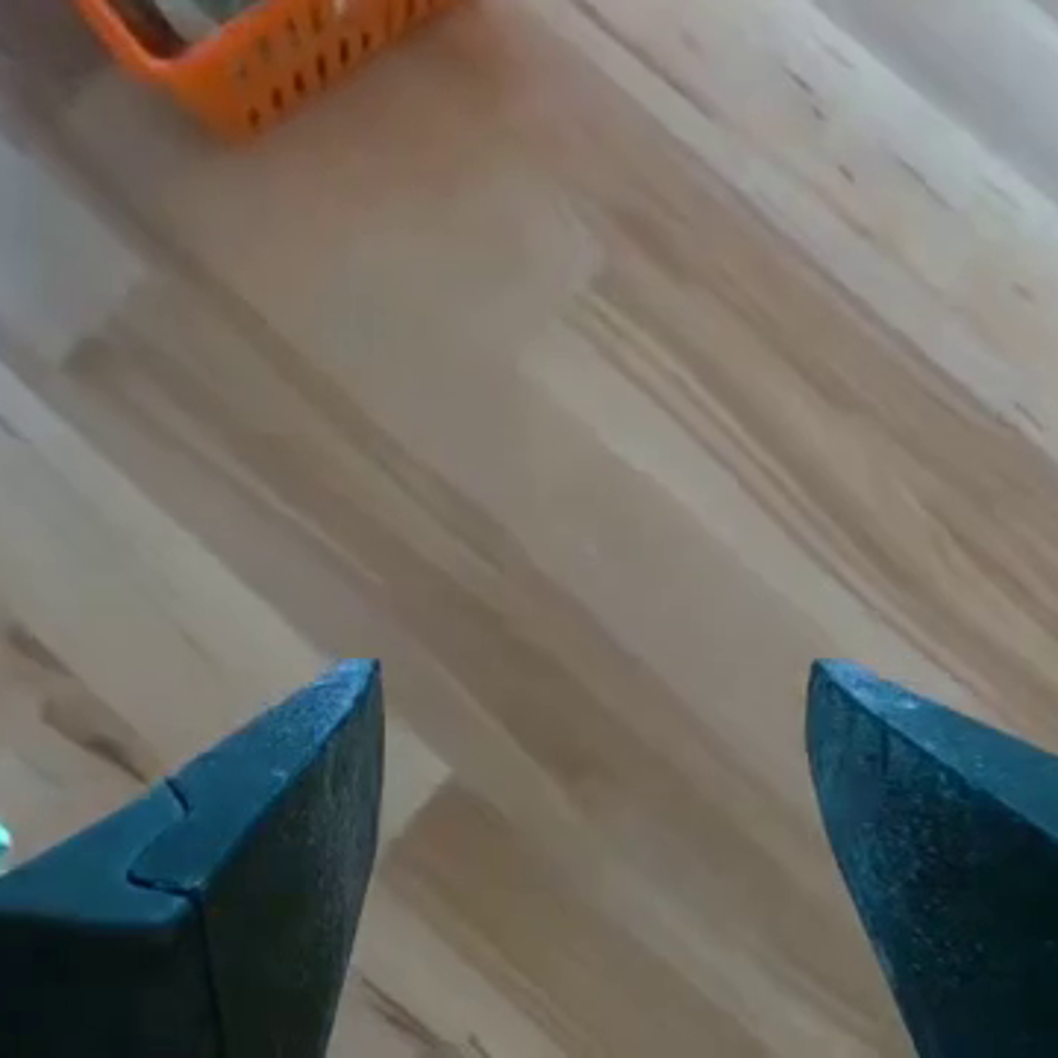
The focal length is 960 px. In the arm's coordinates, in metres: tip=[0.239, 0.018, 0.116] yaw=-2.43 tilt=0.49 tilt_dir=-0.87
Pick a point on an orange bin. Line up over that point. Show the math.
Orange bin: pixel (289, 45)
Spot straight below the gripper: (560, 675)
Offset right in the image ≈ -0.063 m
Offset up in the image ≈ 0.143 m
Image right, in the arm's axes = (cos(yaw), sin(yaw)) = (cos(-2.43), sin(-2.43)) = (-0.757, -0.653)
Image up, in the arm's axes = (-sin(yaw), cos(yaw)) = (0.653, -0.757)
Move = offset right * image right + offset up * image up = -0.063 * (-0.757, -0.653) + 0.143 * (0.653, -0.757) = (0.141, -0.067) m
Target = tip + move = (0.239, 0.018) + (0.141, -0.067) = (0.380, -0.049) m
Length of the move = sqrt(0.141^2 + (-0.067)^2) = 0.156 m
Lined up already (within 0.02 m)? 0.156 >= 0.02, so no
